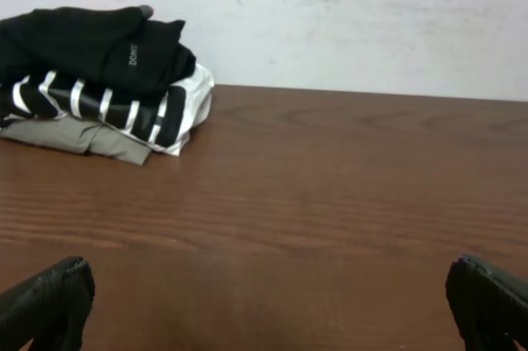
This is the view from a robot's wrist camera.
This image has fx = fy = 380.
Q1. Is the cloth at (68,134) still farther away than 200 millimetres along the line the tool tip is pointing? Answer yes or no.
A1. yes

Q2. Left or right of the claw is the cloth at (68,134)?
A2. I'd say left.

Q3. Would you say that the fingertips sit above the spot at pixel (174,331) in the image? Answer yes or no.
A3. Yes.

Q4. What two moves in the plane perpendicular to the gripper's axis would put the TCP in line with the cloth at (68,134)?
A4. Shift 215 millimetres left and 96 millimetres down.

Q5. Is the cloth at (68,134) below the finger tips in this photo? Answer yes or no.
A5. No.

